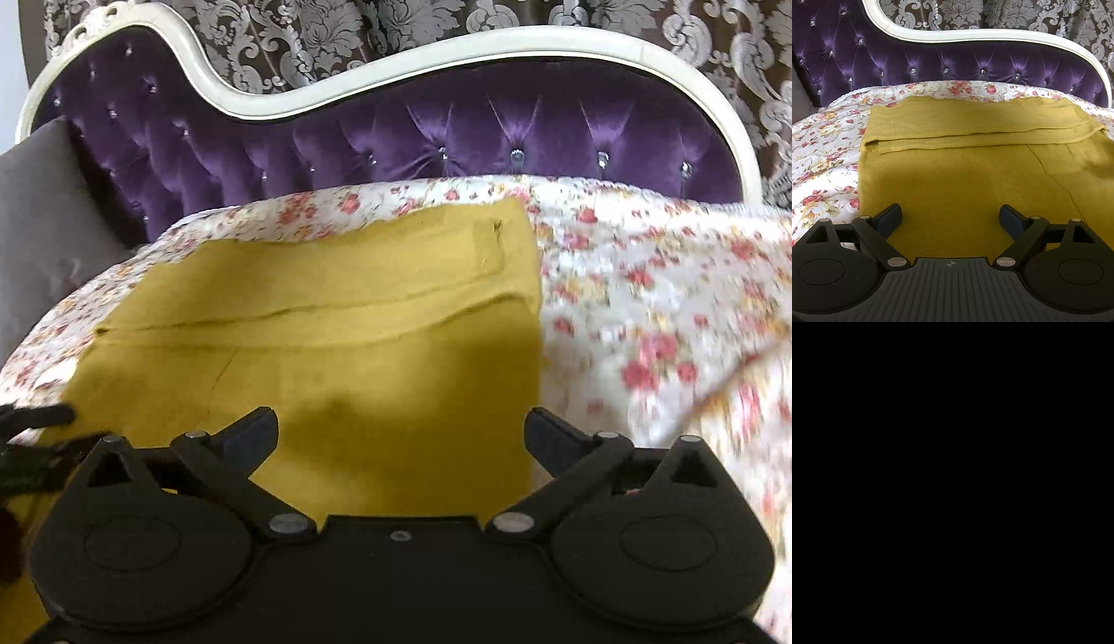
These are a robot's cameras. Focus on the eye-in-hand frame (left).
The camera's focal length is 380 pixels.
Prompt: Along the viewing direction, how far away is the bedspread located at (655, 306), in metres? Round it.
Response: 0.21 metres

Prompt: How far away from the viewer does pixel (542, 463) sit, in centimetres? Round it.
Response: 11 centimetres

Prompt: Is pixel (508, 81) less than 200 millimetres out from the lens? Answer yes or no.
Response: No

